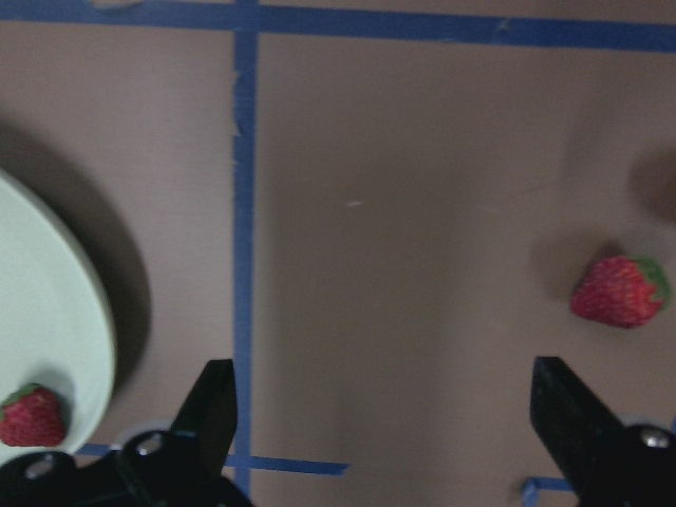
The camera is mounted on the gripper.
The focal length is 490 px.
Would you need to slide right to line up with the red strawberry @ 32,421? No
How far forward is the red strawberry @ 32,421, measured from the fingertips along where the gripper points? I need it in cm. 7.0 centimeters
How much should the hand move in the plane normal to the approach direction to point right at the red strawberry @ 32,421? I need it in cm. 16.9 centimeters to the left, 6.2 centimeters down
